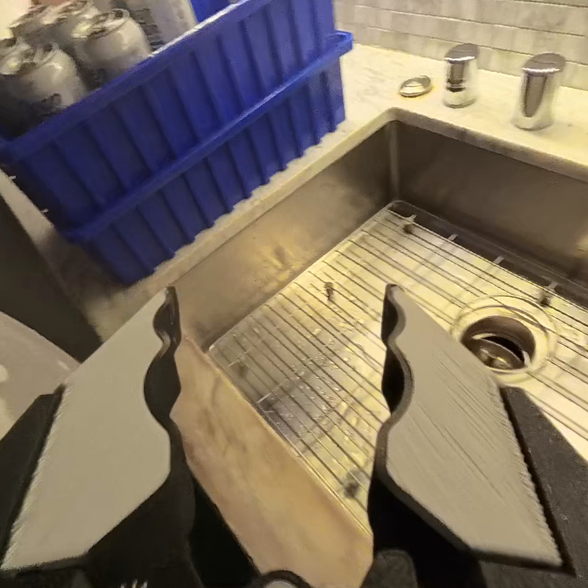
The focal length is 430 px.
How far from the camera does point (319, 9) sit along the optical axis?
1.687 ft

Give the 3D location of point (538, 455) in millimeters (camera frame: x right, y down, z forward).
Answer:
(44, 29, 75)

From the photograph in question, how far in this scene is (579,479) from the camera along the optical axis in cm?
7.0

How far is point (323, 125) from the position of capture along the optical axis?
603 mm

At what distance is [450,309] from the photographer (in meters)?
0.60

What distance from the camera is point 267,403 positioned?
0.56 metres

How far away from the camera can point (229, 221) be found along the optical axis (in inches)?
21.42

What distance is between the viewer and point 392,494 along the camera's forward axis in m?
0.07

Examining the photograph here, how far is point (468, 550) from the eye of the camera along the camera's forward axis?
5.9 cm

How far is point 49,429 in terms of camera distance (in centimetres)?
7.8
